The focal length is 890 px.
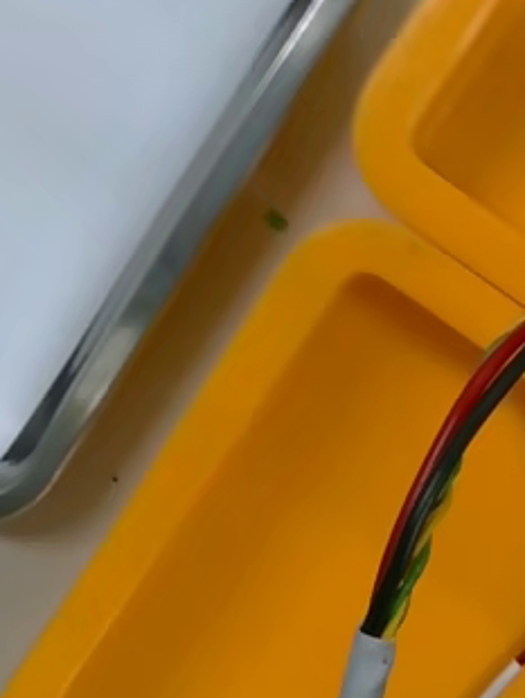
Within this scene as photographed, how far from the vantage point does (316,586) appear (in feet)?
1.060

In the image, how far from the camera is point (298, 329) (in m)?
0.246

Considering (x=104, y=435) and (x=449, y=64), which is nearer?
(x=449, y=64)

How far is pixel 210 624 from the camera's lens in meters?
0.331

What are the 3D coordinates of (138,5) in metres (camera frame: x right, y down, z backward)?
(-0.040, -0.112, -0.302)

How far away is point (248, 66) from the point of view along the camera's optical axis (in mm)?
299

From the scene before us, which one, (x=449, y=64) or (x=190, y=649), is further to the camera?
(x=190, y=649)

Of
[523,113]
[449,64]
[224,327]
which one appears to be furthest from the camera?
[224,327]

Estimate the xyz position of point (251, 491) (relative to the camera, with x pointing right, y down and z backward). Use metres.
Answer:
(-0.004, 0.052, -0.322)

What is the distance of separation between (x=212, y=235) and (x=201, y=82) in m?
0.057

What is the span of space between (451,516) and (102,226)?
0.159 metres

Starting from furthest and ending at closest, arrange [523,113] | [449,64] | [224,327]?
[224,327], [523,113], [449,64]

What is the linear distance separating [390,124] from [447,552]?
158 millimetres

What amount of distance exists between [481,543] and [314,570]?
0.061 meters

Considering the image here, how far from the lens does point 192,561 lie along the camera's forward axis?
32.9 centimetres

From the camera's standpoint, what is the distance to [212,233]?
11.12 inches

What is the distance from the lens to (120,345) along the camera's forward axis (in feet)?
0.959

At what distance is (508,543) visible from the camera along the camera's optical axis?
1.018ft

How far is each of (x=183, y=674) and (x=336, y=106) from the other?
0.705 feet

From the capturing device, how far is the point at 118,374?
294 mm

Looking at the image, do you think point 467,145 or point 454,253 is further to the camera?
point 467,145

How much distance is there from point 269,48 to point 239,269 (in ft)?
0.240

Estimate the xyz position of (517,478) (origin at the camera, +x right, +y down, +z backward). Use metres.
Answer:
(0.090, 0.046, -0.307)
